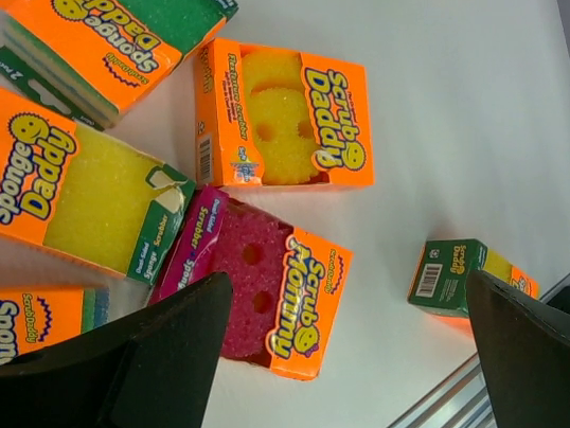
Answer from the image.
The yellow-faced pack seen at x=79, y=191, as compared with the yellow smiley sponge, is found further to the left in the image.
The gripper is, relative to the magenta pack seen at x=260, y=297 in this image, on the right.
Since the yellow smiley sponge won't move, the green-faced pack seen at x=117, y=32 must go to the right in the image to meet it.
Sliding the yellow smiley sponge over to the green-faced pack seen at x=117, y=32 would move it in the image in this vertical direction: up.
